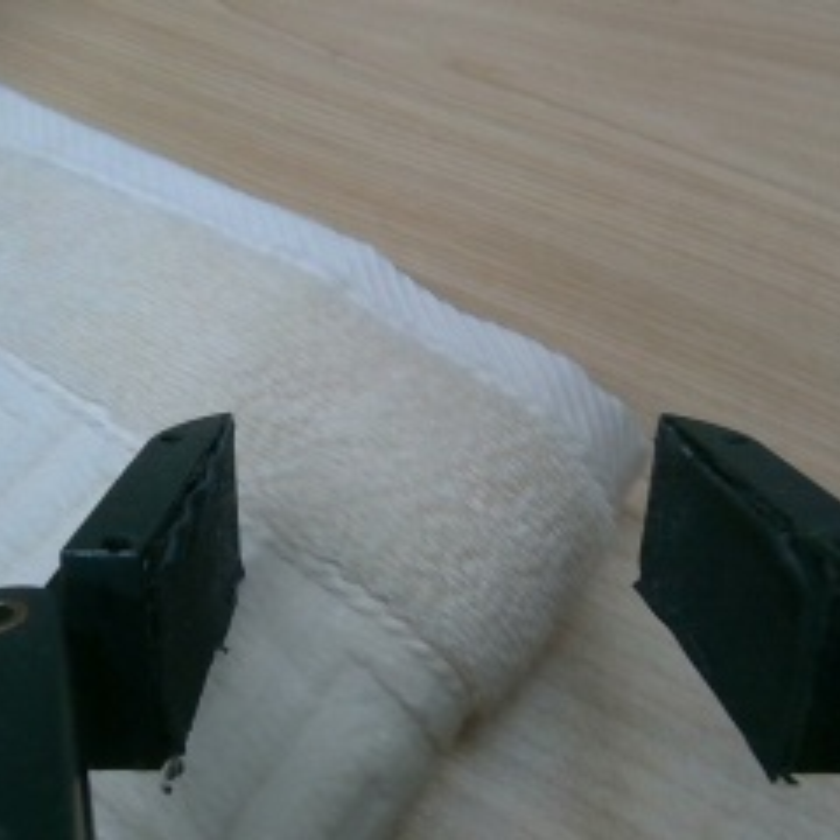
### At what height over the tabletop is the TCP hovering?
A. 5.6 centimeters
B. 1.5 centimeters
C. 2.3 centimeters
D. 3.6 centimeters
D

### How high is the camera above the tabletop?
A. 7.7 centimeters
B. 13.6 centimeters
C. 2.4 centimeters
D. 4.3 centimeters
B

